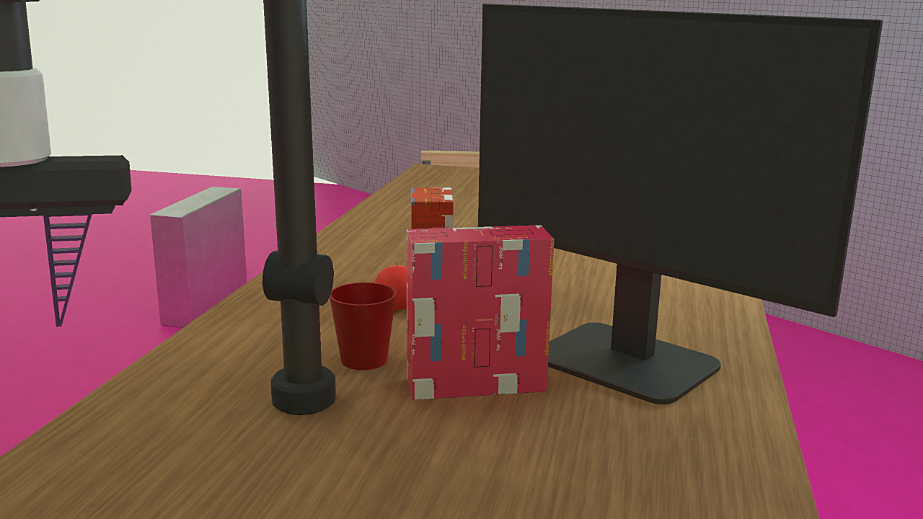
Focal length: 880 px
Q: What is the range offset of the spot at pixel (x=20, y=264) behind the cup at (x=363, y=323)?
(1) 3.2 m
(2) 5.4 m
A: 1
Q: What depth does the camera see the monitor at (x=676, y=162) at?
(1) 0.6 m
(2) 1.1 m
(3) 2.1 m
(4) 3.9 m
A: 2
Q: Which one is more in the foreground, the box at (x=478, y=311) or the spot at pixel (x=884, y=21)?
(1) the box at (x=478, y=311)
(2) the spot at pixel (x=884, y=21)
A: 1
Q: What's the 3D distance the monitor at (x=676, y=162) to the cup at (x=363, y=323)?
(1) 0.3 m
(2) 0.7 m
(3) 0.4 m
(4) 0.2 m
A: 3
